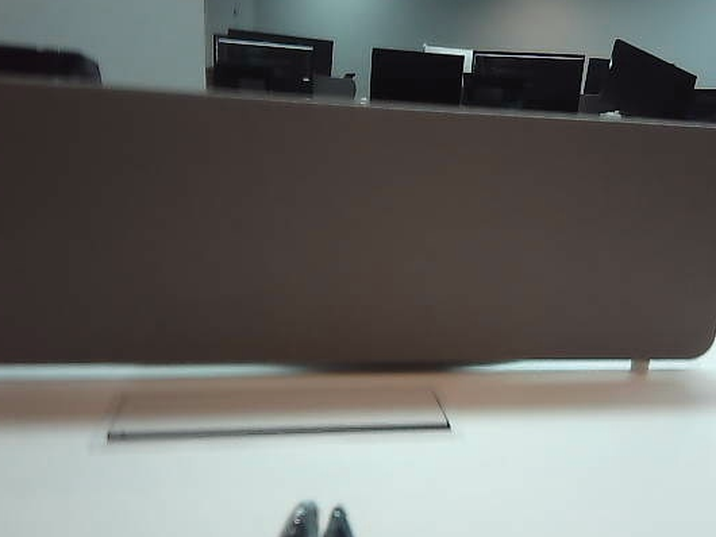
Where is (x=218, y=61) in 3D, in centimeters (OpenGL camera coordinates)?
(-92.4, 137.4, -416.3)

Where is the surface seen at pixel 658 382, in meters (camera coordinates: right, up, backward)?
(0.423, -0.161, -0.847)

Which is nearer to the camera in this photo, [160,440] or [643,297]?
[160,440]

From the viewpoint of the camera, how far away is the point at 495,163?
740 millimetres

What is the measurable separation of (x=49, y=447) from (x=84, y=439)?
0.108 ft

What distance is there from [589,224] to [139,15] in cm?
199.2

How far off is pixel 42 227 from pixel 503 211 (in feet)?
1.761

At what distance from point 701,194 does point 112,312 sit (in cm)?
75.3

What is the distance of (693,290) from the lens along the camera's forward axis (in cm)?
82.7

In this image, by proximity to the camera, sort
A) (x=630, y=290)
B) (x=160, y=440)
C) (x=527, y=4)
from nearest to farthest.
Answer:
1. (x=160, y=440)
2. (x=630, y=290)
3. (x=527, y=4)

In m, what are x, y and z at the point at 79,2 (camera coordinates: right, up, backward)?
(-0.919, 0.881, -2.100)

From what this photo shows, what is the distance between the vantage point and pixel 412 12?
19.609ft

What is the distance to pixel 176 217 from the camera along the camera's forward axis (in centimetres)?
71.8

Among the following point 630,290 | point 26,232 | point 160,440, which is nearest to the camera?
point 160,440

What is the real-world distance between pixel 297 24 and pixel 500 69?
271.8cm

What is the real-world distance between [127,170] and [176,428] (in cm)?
29.1

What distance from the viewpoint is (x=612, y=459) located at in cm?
66.1

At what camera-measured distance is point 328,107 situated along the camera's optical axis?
699 mm

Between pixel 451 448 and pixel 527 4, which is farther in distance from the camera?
pixel 527 4

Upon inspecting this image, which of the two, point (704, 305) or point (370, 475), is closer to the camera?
point (370, 475)

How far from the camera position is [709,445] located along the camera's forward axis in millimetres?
696

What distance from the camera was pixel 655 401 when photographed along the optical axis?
0.794 metres

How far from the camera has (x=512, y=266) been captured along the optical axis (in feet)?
2.576
